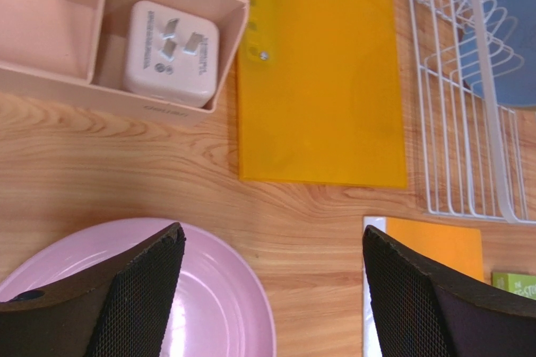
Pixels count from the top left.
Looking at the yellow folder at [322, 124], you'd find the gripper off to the left in this shot.
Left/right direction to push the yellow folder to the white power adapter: left.
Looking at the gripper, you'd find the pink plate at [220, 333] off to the left in this shot.
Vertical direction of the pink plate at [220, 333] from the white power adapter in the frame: down
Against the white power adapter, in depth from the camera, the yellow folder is farther.
